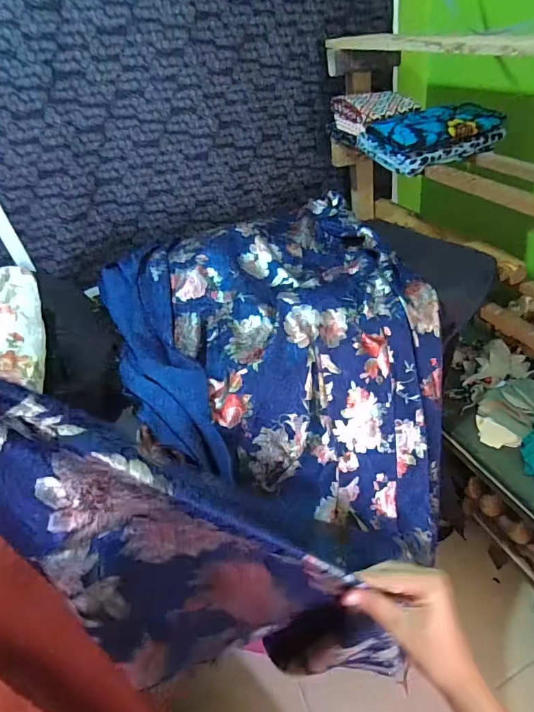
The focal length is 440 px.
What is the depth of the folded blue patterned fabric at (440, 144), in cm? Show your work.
Endpoints: (364, 154), (505, 115)
True size ≈ 33.5 cm
Size in pixels = √((505 − 364)² + (154 − 115)²) = 146 px
Depth = focal length × true size ÷ size in pixels = 440 × 33.5 ÷ 146 = 101.0 cm
